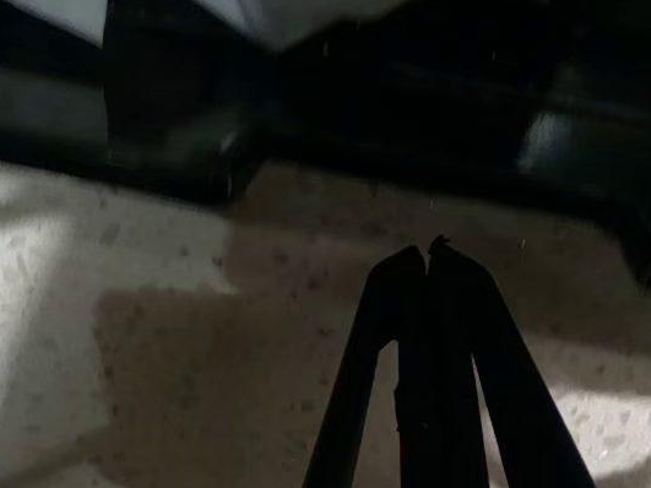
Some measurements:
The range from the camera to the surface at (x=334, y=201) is 15 centimeters.
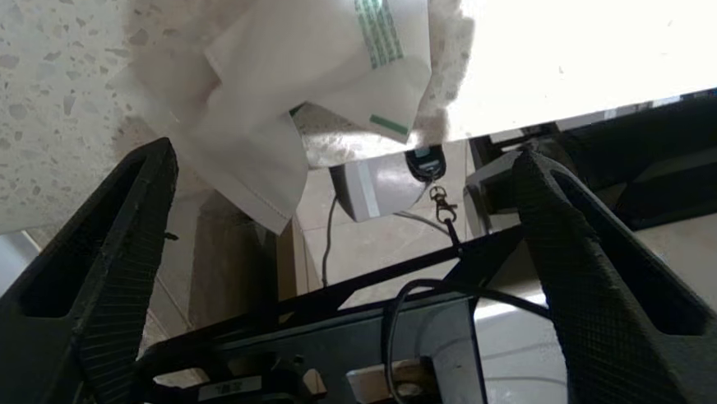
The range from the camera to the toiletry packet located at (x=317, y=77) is 13 centimeters.
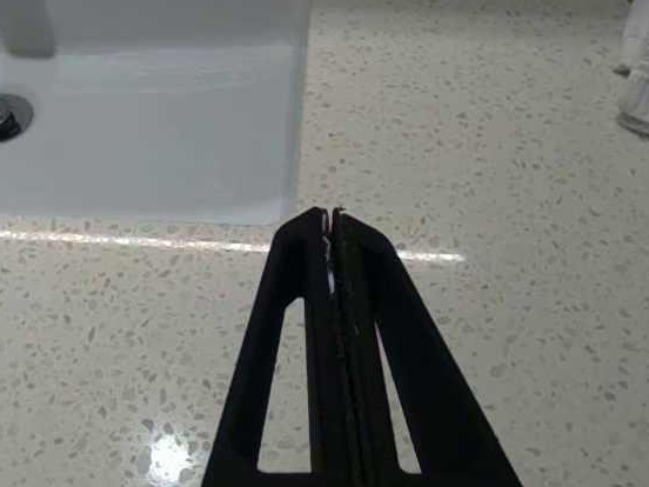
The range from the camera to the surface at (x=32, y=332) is 24 centimeters.
